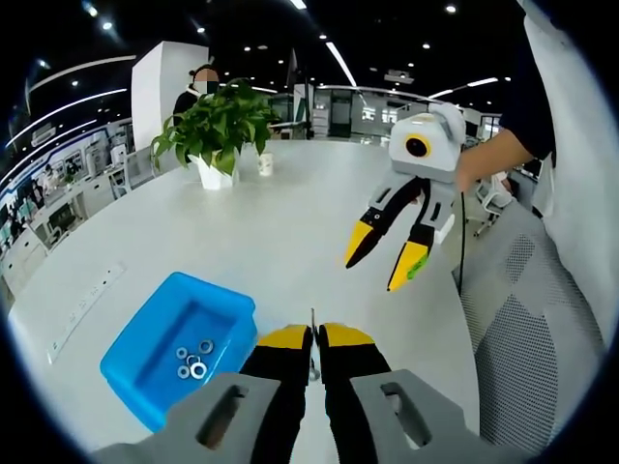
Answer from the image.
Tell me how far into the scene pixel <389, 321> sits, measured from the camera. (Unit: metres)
0.217 meters
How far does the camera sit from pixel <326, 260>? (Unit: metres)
0.315 meters
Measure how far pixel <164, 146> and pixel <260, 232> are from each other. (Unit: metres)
0.381 meters
